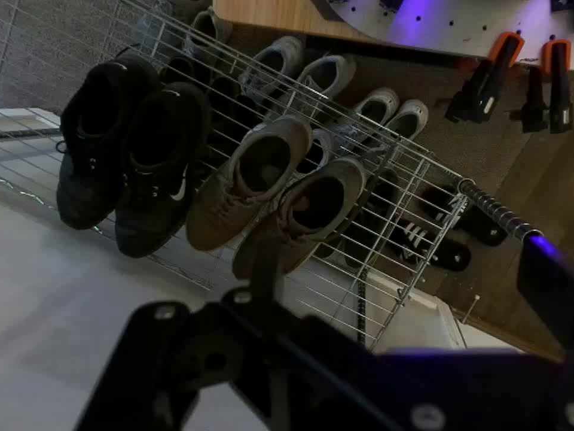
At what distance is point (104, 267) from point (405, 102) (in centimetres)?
90.1

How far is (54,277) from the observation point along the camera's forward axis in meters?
0.696

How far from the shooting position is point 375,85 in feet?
4.320

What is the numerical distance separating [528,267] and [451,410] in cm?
9.8

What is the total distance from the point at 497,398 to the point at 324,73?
1.107 metres

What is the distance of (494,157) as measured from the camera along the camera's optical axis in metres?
1.311

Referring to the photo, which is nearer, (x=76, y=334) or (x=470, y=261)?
(x=76, y=334)

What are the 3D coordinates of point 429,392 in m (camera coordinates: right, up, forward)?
(0.025, -0.031, 0.074)

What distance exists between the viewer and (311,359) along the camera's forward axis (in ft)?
0.281

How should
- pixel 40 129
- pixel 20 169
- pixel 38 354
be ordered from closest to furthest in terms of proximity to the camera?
pixel 38 354 < pixel 20 169 < pixel 40 129

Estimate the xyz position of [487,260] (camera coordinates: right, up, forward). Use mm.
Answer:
(668, -149, 1419)

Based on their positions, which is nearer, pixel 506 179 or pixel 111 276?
pixel 111 276

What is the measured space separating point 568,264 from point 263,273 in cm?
9.3

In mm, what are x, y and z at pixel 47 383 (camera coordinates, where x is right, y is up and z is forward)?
(-281, -198, 541)

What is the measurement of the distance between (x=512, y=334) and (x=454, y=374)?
1607 mm

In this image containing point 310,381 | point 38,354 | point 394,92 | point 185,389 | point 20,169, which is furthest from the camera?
point 394,92

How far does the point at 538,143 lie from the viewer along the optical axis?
4.181ft

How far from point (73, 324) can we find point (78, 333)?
18 millimetres

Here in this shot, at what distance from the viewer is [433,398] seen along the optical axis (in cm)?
7.3

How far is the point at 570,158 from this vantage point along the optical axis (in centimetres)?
126.9

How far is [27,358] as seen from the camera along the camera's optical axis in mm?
557

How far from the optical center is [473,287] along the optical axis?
4.763 feet

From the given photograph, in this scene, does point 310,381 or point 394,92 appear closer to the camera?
point 310,381
